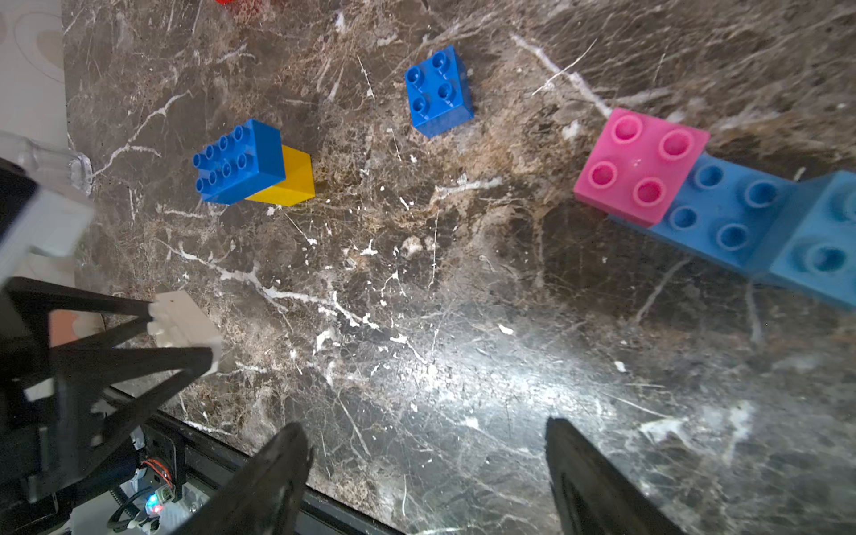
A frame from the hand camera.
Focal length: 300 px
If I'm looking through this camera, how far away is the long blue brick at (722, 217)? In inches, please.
4.5 inches

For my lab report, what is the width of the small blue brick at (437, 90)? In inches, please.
1.3 inches

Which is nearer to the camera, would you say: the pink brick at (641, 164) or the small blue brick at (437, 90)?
the pink brick

